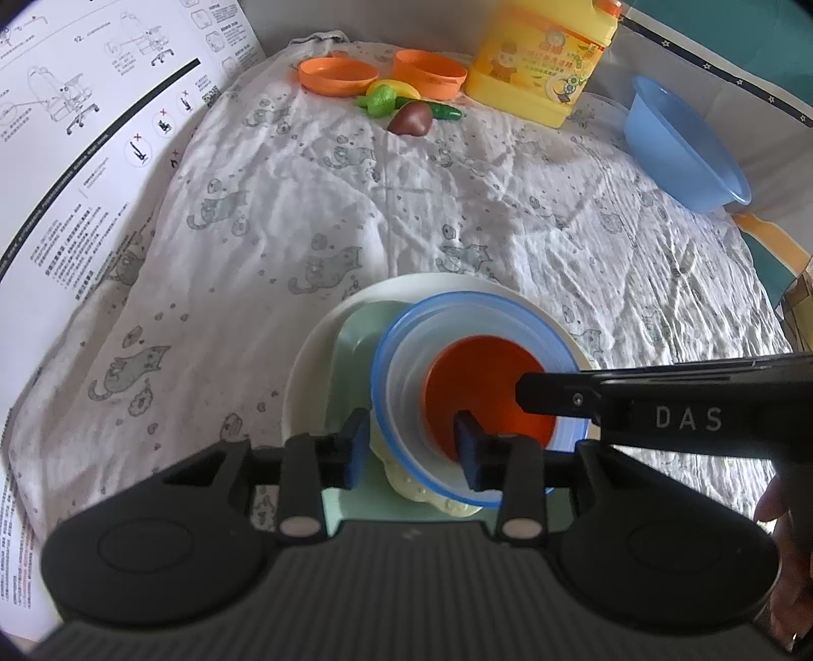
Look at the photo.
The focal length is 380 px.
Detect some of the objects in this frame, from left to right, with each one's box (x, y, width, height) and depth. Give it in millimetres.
white round plate: [281, 273, 313, 247], 176 mm
orange bowl: [298, 56, 80, 41], 372 mm
clear bowl with blue rim: [370, 291, 218, 217], 163 mm
brown toy vegetable: [387, 101, 46, 36], 331 mm
orange bowl: [391, 49, 76, 52], 360 mm
green toy pepper: [395, 97, 68, 23], 361 mm
orange bowl: [421, 336, 134, 125], 162 mm
yellow plastic jug: [466, 0, 155, 128], 358 mm
blue plastic basin: [624, 76, 127, 137], 382 mm

